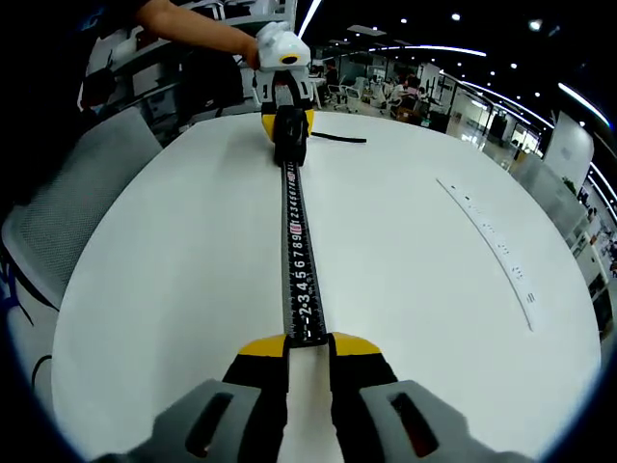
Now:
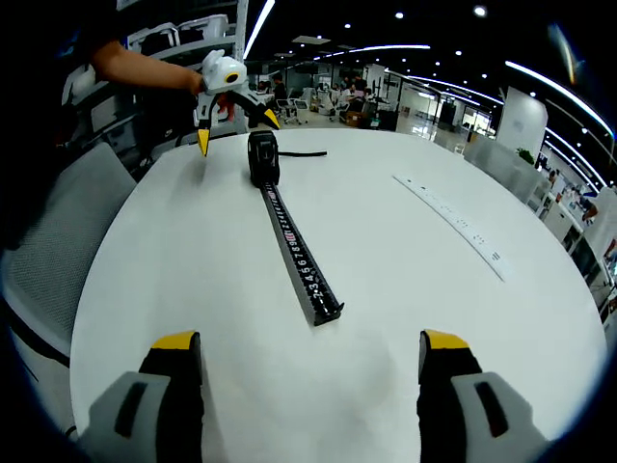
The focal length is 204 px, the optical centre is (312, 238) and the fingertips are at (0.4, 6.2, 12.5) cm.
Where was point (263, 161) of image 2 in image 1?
[288, 138]
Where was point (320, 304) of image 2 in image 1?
[304, 324]
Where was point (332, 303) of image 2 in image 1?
[318, 326]
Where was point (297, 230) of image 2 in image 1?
[306, 221]
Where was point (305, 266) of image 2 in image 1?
[301, 270]
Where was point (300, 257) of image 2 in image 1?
[299, 256]
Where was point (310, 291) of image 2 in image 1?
[297, 304]
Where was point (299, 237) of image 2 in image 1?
[306, 232]
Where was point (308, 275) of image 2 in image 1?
[301, 282]
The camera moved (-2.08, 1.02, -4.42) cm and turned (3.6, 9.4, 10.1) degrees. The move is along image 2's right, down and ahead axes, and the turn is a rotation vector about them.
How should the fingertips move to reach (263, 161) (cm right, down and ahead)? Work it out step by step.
In image 1: (288, 138)
Lens distortion: small
Without the rotation = (288, 138) rotated by (-3.6, -9.4, -10.1) degrees = (238, 158)
Shift in x = 238 − 263 = -25 px
Pixels from centre = 238 − 312 = -74 px
Depth = (focal length × move right − pixels from centre × move ahead) ÷ shift = (204 × (-2.08) − (-74) × (-4.42)) ÷ (-25) = (-424.32 − 327.08) ÷ (-25) = -751.4 ÷ (-25) = 30.1 cm
Right of the camera ≈ -7.7 cm
Down from the camera ≈ -12.2 cm
From the fingertips = (right, down, depth) − fingertips = (-7.7, -12.2, 30.1) − (0.4, 6.2, 12.5) = (-8.1, -18.4, 17.6) cm
Between the fingers? no
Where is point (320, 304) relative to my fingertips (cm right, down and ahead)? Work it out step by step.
In image 1: (304, 324)
Lens distortion: small
Without the rotation = (304, 324) rotated by (-3.6, -9.4, -10.1) degrees = (287, 344)
Shift in y = 344 − 304 = 40 px
Pixels from centre = 344 − 238 = 106 px
Depth = (focal length × move down − pixels from centre × move ahead) ÷ shift = (204 × 1.02 − 106 × (-4.42)) ÷ 40 = (208.08 − (-468.52)) ÷ 40 = 676.6 ÷ 40 = 16.9 cm
Right of the camera = (x − centre x) × depth ÷ focal length = (320 − 312) × 16.9 ÷ 204 = 0.7 cm
Down from the camera = (y − centre y) × depth ÷ focal length = (304 − 238) × 16.9 ÷ 204 = 5.5 cm
From the fingertips = (right, down, depth) − fingertips = (0.7, 5.5, 16.9) − (0.4, 6.2, 12.5) = (0.3, -0.7, 4.4) cm
Between the fingers? no
